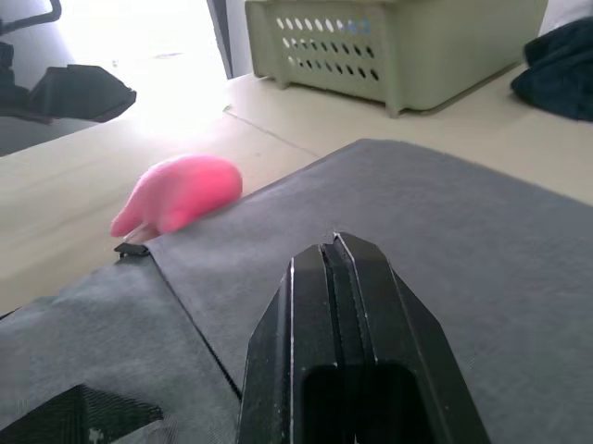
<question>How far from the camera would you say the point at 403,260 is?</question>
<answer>~18.0 cm</answer>
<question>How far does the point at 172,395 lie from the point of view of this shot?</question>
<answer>~14.9 cm</answer>
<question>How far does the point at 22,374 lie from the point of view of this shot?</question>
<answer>~17.7 cm</answer>
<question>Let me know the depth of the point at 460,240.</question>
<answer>~18.5 cm</answer>
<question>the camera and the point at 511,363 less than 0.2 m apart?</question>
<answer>Yes</answer>
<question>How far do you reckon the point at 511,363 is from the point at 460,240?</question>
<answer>~7.0 cm</answer>
